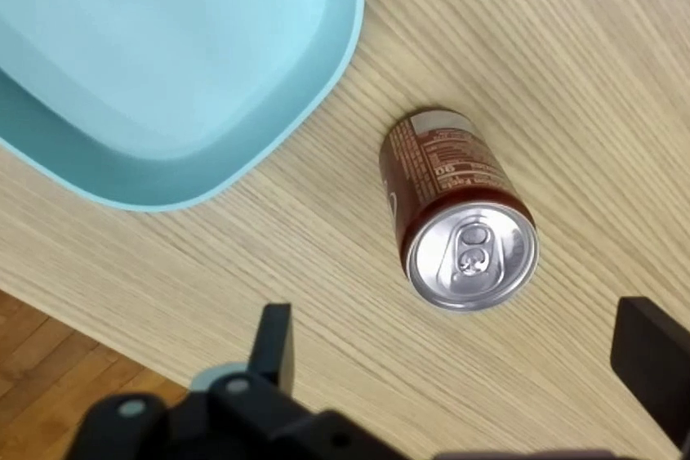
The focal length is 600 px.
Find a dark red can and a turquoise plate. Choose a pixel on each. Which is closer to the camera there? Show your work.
Dark red can: at (454, 206), depth ≈ 22.4 cm
Turquoise plate: at (133, 50), depth ≈ 28.3 cm
Comparison: 22.4 < 28.3
Closer to the camera: dark red can
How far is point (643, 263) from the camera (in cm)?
36.5
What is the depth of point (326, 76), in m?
0.28
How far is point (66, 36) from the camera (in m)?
0.28
